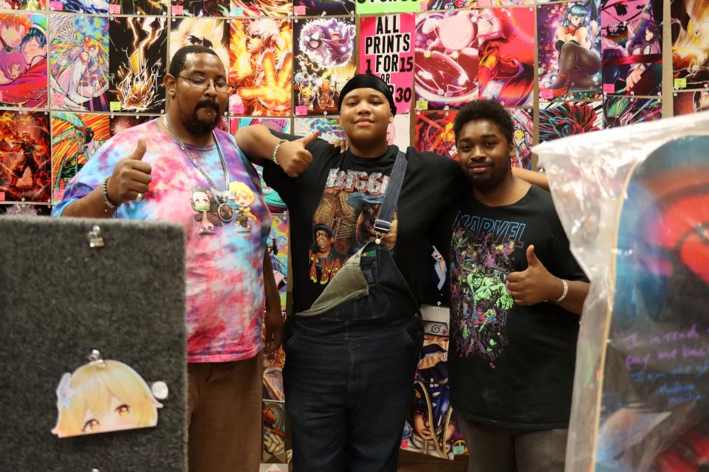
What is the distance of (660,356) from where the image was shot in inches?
42.6

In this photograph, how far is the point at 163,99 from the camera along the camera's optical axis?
3.20m

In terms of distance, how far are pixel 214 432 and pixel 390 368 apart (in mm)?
668

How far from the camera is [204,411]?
6.88 ft

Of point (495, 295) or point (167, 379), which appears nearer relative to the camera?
point (167, 379)

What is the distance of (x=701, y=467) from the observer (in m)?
1.07

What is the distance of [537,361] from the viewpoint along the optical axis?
1917 mm

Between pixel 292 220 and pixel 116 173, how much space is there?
83cm

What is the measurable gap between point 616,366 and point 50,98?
10.2 feet

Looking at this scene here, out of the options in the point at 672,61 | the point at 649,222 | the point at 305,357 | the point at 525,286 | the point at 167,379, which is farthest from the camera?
the point at 672,61

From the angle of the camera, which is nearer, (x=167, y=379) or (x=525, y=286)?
(x=167, y=379)

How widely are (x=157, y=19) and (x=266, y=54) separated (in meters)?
0.60

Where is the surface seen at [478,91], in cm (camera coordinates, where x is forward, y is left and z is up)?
(306, -64, 74)

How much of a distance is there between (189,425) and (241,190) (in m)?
0.85

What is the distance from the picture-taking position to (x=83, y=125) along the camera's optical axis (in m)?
3.18

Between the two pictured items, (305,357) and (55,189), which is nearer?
(305,357)

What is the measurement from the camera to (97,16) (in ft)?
10.3

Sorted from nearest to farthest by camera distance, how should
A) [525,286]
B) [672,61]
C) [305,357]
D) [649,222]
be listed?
[649,222], [525,286], [305,357], [672,61]

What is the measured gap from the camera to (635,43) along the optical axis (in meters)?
2.84

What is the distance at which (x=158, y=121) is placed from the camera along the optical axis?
2125 millimetres

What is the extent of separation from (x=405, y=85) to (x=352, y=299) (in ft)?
4.72

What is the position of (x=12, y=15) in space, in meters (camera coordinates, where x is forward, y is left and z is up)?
(3.13, 1.80, 1.16)

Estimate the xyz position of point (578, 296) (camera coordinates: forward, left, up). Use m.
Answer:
(1.88, -0.71, -0.19)
